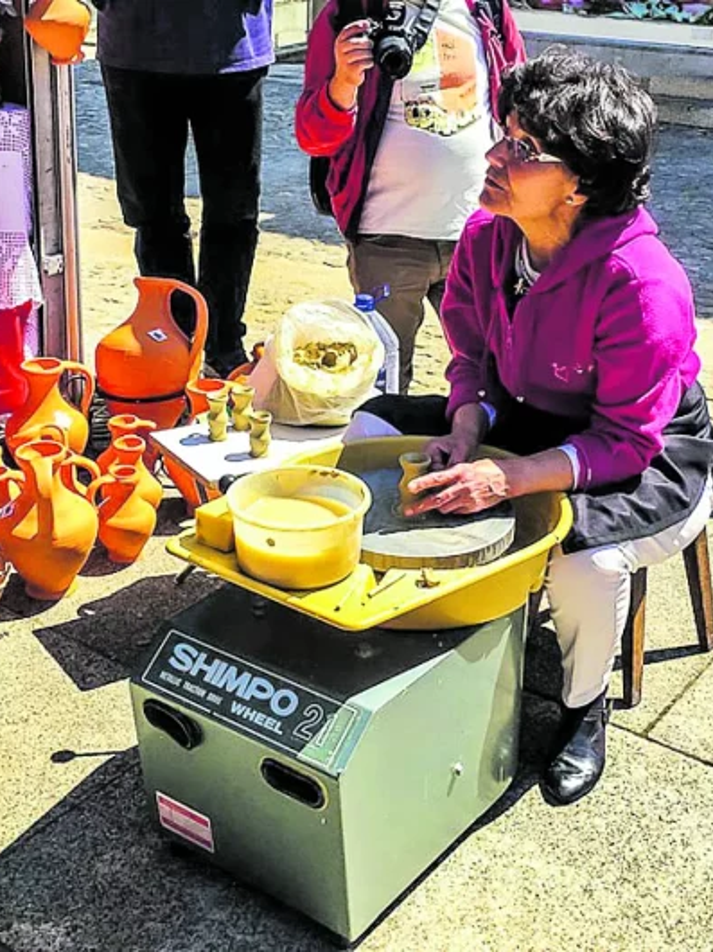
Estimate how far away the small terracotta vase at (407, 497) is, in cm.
242.2
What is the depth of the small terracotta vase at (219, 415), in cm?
315.4
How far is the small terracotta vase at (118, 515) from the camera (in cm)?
343.0
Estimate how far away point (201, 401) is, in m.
3.58
